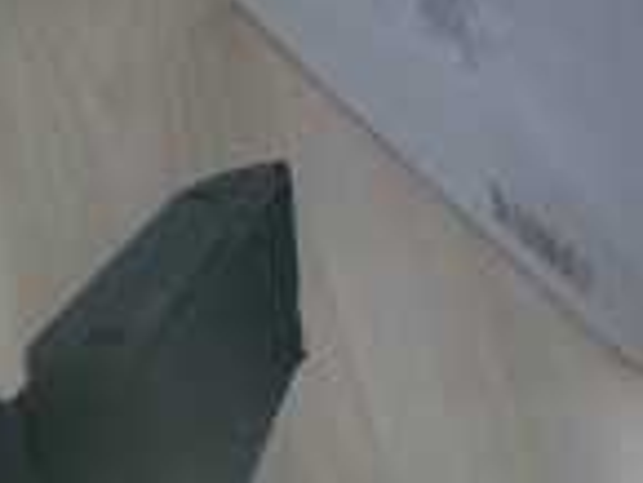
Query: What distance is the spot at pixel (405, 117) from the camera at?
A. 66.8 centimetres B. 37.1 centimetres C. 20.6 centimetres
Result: C. 20.6 centimetres
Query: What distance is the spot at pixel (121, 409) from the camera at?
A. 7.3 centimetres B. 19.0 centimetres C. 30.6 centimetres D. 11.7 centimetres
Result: A. 7.3 centimetres
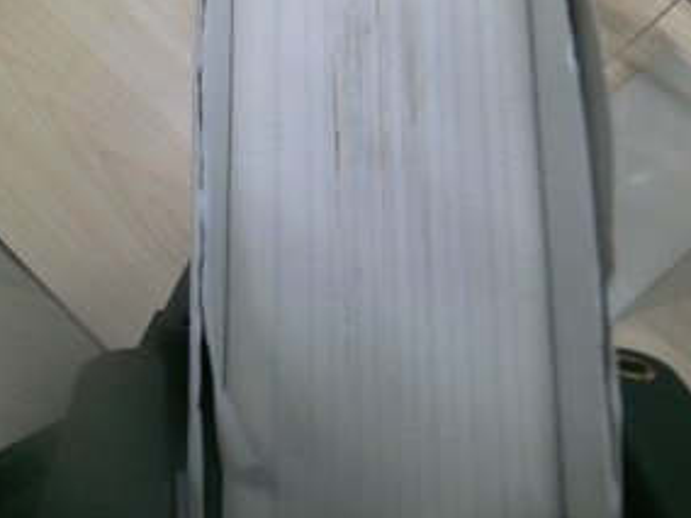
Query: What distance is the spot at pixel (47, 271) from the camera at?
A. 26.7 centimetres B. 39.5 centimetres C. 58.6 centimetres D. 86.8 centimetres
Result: A. 26.7 centimetres
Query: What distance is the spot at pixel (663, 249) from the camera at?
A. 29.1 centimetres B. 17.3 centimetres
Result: A. 29.1 centimetres
